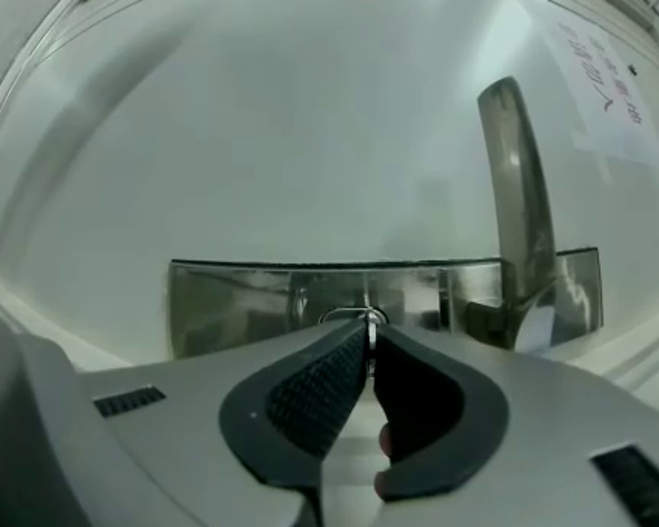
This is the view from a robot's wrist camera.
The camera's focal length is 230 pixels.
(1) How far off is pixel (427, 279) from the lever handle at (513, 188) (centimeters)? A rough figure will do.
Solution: 8 centimeters
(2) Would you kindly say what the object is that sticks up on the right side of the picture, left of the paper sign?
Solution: It is a shiny metal lever handle.
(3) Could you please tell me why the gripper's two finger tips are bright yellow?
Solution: They aren't yellow; they're black.
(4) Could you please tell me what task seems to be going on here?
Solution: The gripper seems to be working a key or small metal piece at the lock of a door.
